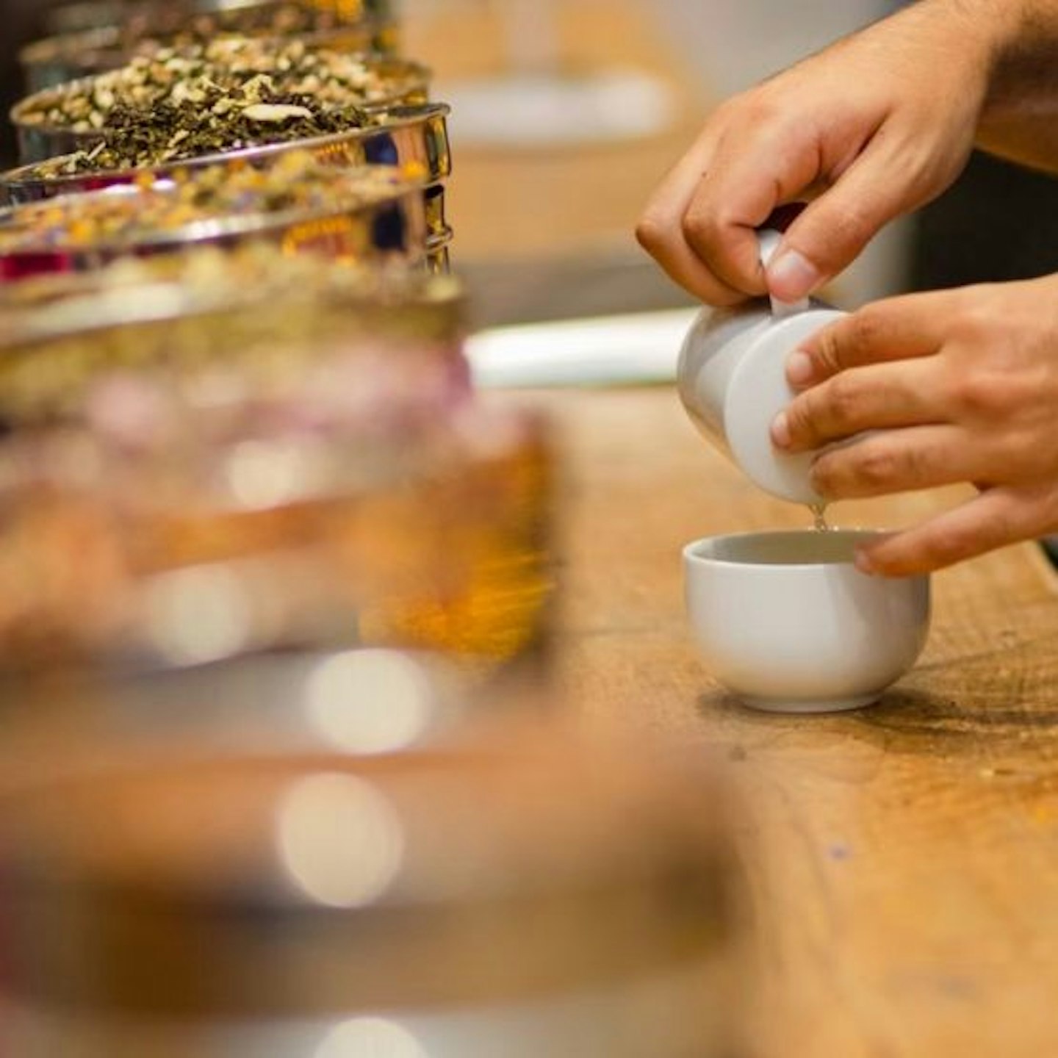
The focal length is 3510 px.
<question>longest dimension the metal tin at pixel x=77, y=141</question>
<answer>0.17 m</answer>
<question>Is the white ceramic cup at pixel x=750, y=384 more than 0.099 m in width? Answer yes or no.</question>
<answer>no</answer>
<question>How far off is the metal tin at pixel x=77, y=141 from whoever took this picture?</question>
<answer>1.36 m</answer>
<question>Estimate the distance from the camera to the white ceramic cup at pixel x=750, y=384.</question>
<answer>1.27 m</answer>
